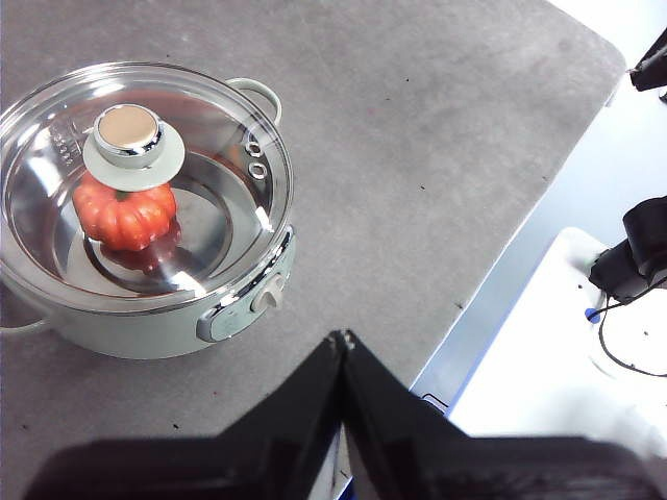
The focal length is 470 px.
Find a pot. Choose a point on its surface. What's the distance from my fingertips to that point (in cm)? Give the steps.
Where the fingertips would meet: pixel (340, 346), depth ≈ 13.3 cm
Pot: pixel (156, 328), depth ≈ 36.1 cm
Forward = object depth − fingertip depth = 36.1 − 13.3 = 22.8 cm
Right of the fingertips ≈ -14.0 cm
Down from the fingertips ≈ 3.3 cm
Total distance = √(forward² + right² + down²) = √(22.8² + (-14.0)² + 3.3²) = 27.0 cm
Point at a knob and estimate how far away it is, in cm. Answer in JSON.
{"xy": [130, 141], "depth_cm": 33.3}
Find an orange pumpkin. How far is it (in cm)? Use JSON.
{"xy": [122, 216], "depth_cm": 39.1}
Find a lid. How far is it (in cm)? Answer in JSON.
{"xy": [199, 220], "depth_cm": 51.1}
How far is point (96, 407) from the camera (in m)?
0.426
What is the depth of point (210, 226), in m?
0.509
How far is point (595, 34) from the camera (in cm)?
81.1
